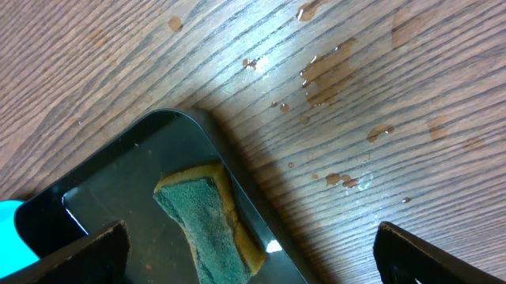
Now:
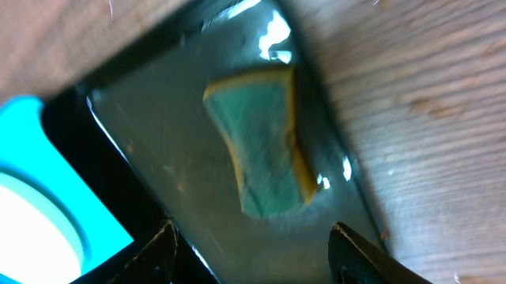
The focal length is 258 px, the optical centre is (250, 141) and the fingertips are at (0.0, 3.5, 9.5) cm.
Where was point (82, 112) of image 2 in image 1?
[56, 208]
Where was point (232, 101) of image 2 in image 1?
[176, 193]
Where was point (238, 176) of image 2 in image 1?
[193, 254]
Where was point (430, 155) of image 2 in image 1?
[355, 217]
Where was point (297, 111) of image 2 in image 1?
[234, 192]
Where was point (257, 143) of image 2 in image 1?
[201, 225]
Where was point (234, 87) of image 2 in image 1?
[176, 182]
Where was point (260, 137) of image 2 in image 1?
[202, 220]
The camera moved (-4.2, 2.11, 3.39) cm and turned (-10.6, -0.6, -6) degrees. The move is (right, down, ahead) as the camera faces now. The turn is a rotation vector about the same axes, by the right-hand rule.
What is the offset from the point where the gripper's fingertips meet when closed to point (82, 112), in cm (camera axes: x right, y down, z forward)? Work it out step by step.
Same point in image 1: (56, 208)
Lens distortion: small
Corrected for the turn = (56, 208) rotated by (10.6, 0.6, 6) degrees = (61, 139)
Parallax in y = 139 − 112 = 27 px
Pixels from centre = 139 − 141 = -2 px
Depth = (focal length × move down − pixels from centre × move ahead) / parallax = (258 × 2.11 − (-2) × 3.39) / 27 = (544.38 − (-6.78)) / 27 = 551.16 / 27 = 20.4 cm
Right of the camera ≈ -13.5 cm
Down from the camera ≈ -2.3 cm
From the fingertips = (right, down, depth) − fingertips = (-13.5, -2.3, 20.4) − (0.0, 3.5, 9.5) = (-13.5, -5.8, 10.9) cm
Between the fingers? no
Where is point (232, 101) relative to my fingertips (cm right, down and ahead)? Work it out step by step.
Same point in image 1: (176, 193)
Lens distortion: small
Corrected for the turn = (176, 193) rotated by (10.6, 0.6, 6) degrees = (178, 137)
Parallax in x = 178 − 232 = -54 px
Pixels from centre = 178 − 250 = -72 px
Depth = (focal length × move right − pixels from centre × move ahead) / parallax = (258 × (-4.2) − (-72) × 3.39) / (-54) = (-1083.6 − (-244.08)) / (-54) = -839.52 / (-54) = 15.5 cm
Right of the camera = (x − centre x) × depth / focal length = (232 − 250) × 15.5 / 258 = -1.1 cm
Down from the camera = (y − centre y) × depth / focal length = (101 − 141) × 15.5 / 258 = -2.4 cm
From the fingertips = (right, down, depth) − fingertips = (-1.1, -2.4, 15.5) − (0.0, 3.5, 9.5) = (-1.1, -5.9, 6.0) cm
Between the fingers? no
